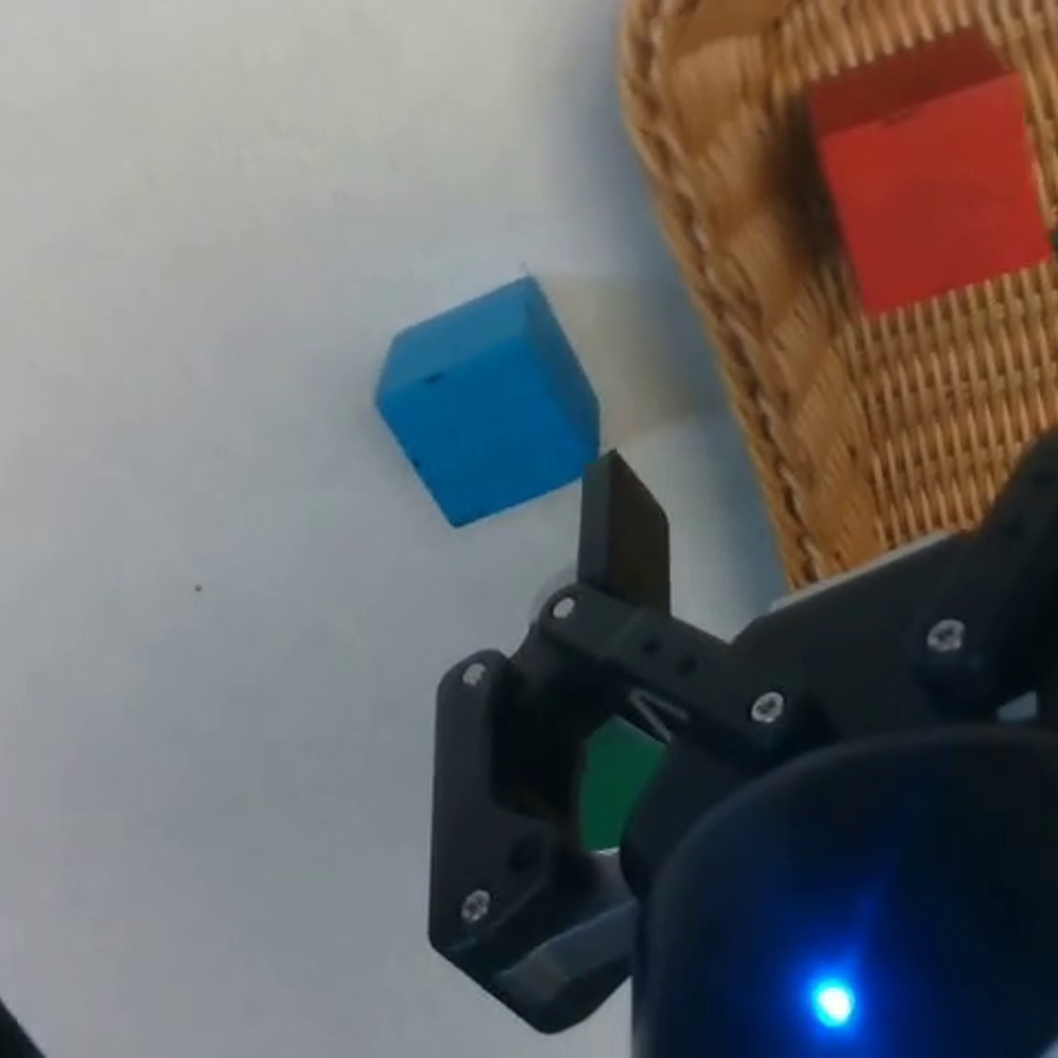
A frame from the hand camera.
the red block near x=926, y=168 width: 49 millimeters
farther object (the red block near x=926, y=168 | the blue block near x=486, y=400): the blue block
